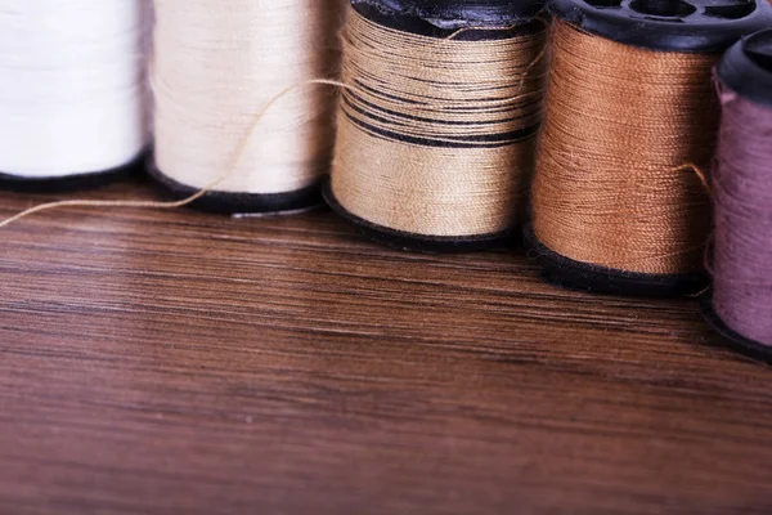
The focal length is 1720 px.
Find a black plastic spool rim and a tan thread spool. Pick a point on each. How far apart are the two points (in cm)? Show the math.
Black plastic spool rim: pixel (239, 198), depth ≈ 22.4 cm
Tan thread spool: pixel (625, 155), depth ≈ 19.8 cm
Offset across the image ≈ 4.7 cm
Depth offset = 22.4 − 19.8 = 2.6 cm
Distance = √(offset across the image² + depth offset²) = √(4.7² + 2.6²) = 5.4 cm
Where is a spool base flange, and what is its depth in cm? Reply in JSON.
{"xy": [409, 237], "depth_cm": 21.5}
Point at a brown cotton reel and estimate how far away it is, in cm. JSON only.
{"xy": [438, 130], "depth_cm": 20.8}
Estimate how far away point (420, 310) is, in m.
0.206
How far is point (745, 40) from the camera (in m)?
0.189
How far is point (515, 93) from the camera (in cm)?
20.9
